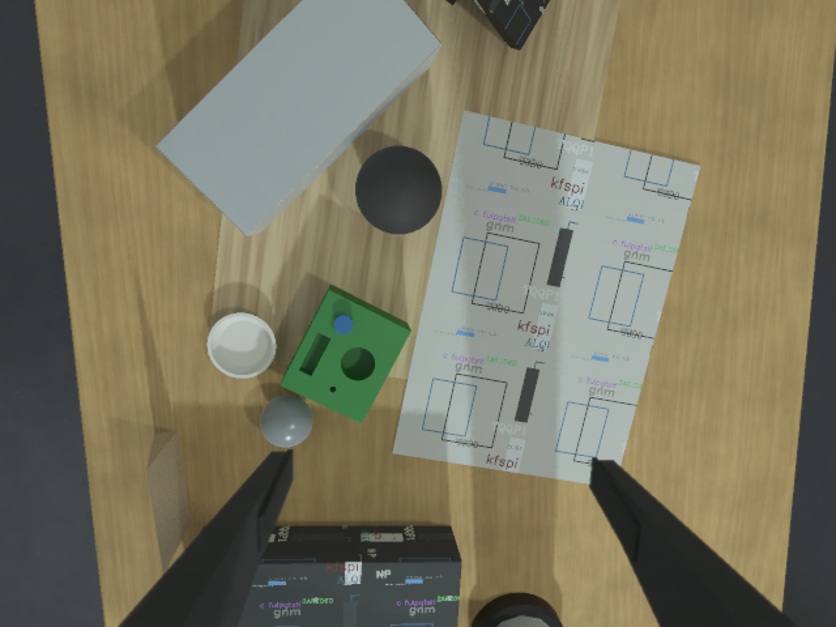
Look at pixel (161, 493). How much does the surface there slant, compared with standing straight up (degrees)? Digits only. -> 0
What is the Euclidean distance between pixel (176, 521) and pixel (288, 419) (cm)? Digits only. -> 13
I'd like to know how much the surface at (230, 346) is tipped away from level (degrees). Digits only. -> 0
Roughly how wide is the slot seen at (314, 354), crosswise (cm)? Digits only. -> 1
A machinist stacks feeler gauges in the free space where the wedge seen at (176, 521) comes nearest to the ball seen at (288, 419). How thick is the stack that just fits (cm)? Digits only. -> 7
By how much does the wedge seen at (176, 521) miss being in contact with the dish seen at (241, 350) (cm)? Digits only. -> 7
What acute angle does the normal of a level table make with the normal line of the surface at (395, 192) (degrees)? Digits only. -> 10
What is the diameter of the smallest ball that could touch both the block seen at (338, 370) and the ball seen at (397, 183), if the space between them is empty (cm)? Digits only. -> 6
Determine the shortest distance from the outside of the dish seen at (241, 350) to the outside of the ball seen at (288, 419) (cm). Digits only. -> 2
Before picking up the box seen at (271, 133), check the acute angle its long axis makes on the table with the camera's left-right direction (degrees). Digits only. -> 43
